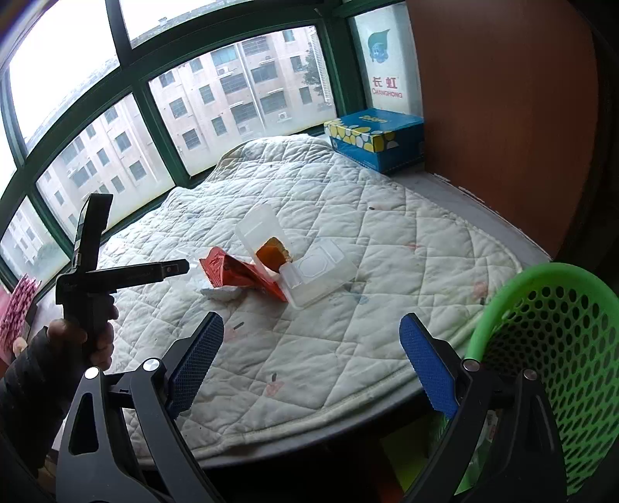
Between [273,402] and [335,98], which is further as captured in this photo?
[335,98]

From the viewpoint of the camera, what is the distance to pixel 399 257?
0.914ft

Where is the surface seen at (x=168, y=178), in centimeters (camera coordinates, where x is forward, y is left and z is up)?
(68.1, 48.8, 24.3)

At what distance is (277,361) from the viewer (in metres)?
0.22

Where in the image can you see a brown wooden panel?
[503, 116]

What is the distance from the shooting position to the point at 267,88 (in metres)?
0.64

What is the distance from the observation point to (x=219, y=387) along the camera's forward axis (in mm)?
209

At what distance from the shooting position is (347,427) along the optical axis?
166mm

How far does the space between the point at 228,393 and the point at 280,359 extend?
2.69 inches

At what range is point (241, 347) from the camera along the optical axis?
0.24 metres

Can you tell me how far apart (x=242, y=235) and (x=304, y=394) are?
0.625ft

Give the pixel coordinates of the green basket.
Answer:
(561,348)

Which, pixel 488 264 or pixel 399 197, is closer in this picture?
pixel 488 264

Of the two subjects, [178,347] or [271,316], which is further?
[271,316]

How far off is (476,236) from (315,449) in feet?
1.03

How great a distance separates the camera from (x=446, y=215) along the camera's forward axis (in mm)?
310

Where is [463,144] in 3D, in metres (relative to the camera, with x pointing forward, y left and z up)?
(0.294, -0.239, 0.166)

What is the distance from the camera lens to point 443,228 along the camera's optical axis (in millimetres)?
289

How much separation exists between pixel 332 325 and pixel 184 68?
0.78 m
